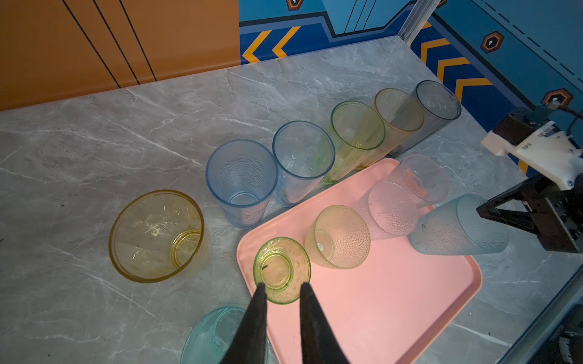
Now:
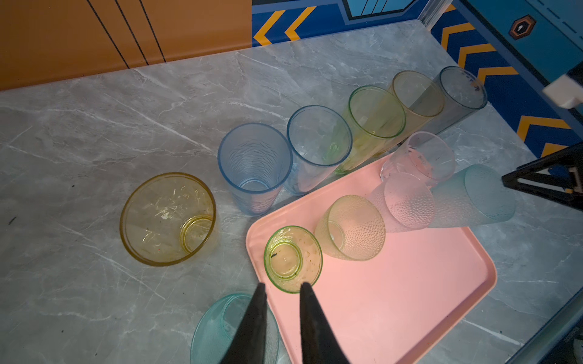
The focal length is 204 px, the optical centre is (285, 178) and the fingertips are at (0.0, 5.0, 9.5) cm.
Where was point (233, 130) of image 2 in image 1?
[221, 147]
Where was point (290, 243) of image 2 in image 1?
[280, 254]
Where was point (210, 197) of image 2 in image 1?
[198, 213]
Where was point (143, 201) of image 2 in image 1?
[133, 219]
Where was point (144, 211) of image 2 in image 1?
[134, 228]
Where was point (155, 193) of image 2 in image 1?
[144, 211]
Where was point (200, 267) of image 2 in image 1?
[191, 282]
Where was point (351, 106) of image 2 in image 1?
[333, 121]
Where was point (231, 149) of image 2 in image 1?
[219, 165]
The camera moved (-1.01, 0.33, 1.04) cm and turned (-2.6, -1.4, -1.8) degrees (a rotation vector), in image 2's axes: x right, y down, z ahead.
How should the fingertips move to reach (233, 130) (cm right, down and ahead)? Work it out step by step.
Same point in image 1: (221, 147)
Lens distortion: small
Without the rotation = (221, 147) rotated by (2.6, 1.4, 1.8) degrees = (227, 136)
Disparity in x = 227 − 233 = -6 px, too small to triangulate
Depth ≈ 23.2 cm
Right of the camera ≈ -5.8 cm
Down from the camera ≈ -5.1 cm
From the fingertips = (right, down, depth) − fingertips = (-5.8, -5.1, 23.2) − (0.0, 5.0, 9.5) = (-5.8, -10.1, 13.7) cm
Between the fingers? no
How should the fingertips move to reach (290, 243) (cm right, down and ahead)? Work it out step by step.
Same point in image 1: (280, 254)
Lens distortion: small
Without the rotation = (280, 254) rotated by (2.6, 1.4, 1.8) degrees = (283, 243)
Disparity in x = 283 − 290 = -7 px, too small to triangulate
Depth ≈ 32.7 cm
Right of the camera ≈ 0.8 cm
Down from the camera ≈ 9.7 cm
From the fingertips = (right, down, depth) − fingertips = (0.8, 9.7, 32.7) − (0.0, 5.0, 9.5) = (0.8, 4.7, 23.2) cm
Between the fingers? no
